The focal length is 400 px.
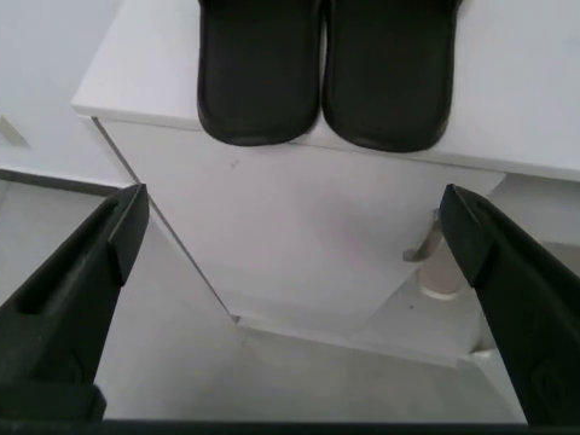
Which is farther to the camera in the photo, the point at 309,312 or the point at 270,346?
the point at 270,346

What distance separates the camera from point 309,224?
0.359 m

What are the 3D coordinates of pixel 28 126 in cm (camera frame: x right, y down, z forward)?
(-61.0, -21.3, 87.2)

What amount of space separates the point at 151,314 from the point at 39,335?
1.045 meters

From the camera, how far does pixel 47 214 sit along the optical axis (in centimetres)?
112.2

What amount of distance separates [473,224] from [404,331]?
2.746 ft

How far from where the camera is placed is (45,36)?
618mm

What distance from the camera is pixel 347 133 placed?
0.233 m

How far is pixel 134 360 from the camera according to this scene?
0.989 meters

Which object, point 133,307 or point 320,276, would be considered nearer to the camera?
point 320,276

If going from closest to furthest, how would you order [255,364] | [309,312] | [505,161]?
[505,161]
[309,312]
[255,364]

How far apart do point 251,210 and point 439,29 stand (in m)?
0.200

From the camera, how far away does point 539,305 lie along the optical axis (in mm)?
84

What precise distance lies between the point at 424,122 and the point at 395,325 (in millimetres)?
736

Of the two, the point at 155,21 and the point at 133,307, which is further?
the point at 133,307

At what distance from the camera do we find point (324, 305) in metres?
0.643

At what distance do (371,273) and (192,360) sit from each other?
704 mm

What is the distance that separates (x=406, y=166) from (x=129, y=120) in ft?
0.602

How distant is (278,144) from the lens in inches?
9.96

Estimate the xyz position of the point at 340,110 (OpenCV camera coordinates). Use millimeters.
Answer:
(29, -64, 234)

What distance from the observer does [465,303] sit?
2.937 ft

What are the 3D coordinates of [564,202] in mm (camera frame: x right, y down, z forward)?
(347, -19, 509)

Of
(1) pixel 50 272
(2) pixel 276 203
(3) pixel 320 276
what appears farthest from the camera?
(3) pixel 320 276
